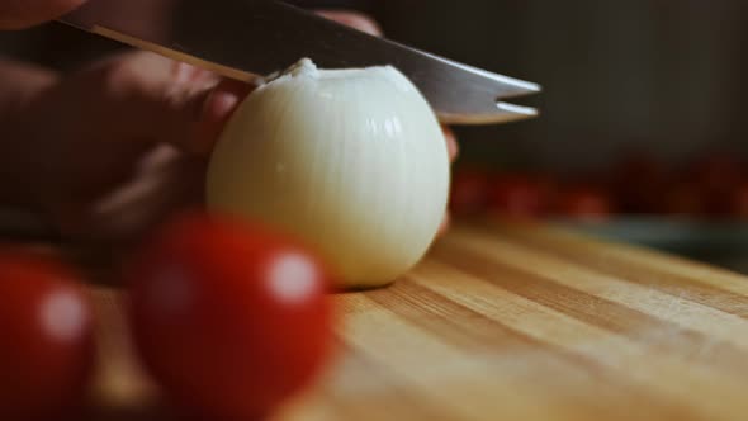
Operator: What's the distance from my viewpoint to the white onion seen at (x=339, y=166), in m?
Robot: ~0.410m
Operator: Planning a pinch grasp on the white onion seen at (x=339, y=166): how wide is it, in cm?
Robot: ~7.2cm
